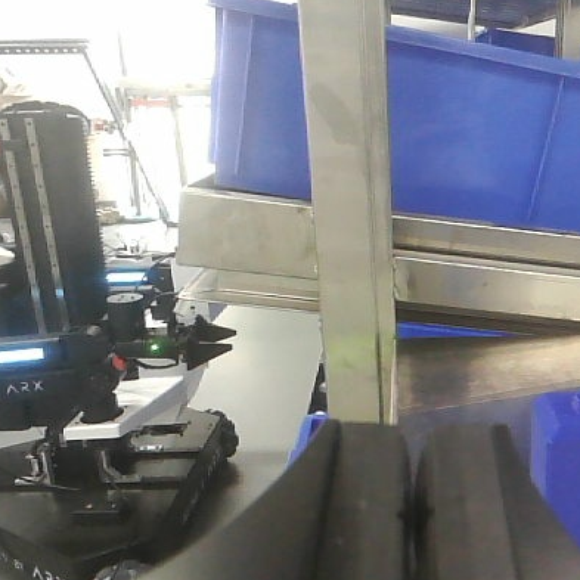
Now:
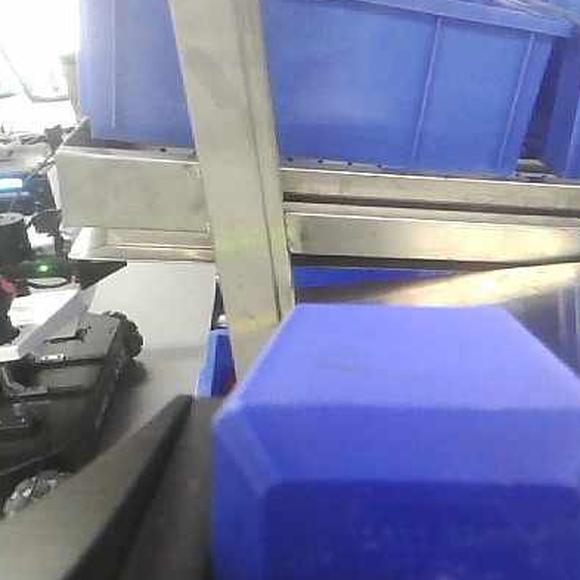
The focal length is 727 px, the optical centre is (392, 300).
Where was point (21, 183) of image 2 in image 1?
[144, 276]
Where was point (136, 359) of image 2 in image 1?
[230, 460]
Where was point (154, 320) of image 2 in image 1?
[250, 424]
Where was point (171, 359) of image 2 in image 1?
[263, 463]
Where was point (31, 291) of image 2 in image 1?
[140, 373]
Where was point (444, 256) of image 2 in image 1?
[560, 314]
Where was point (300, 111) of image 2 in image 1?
[415, 172]
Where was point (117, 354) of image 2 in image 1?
[212, 451]
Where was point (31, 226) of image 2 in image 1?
[149, 310]
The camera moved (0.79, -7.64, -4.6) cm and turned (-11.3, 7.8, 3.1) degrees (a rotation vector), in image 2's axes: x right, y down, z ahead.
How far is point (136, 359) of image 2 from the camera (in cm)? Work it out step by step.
Match in image 1: (230, 460)
Lens distortion: small
Without the rotation = (230, 460) rotated by (11.3, -7.8, -3.1) degrees = (133, 329)
Shift in y = 329 − 359 = -30 px
Pixels from centre = 329 − 300 = 29 px
Depth = (focal length × move down − pixels from centre × move ahead) ÷ shift = (727 × (-7.64) − 29 × (-4.6)) ÷ (-30) = (-5554.28 − (-133.4)) ÷ (-30) = -5420.88 ÷ (-30) = 180.7 cm
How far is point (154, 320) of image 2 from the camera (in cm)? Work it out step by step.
Match in image 1: (250, 424)
Lens distortion: small
Without the rotation = (250, 424) rotated by (11.3, -7.8, -3.1) degrees = (150, 291)
Shift in y = 291 − 320 = -29 px
Pixels from centre = 291 − 300 = -9 px
Depth = (focal length × move down − pixels from centre × move ahead) ÷ shift = (727 × (-7.64) − (-9) × (-4.6)) ÷ (-29) = (-5554.28 − 41.4) ÷ (-29) = -5595.68 ÷ (-29) = 193.0 cm
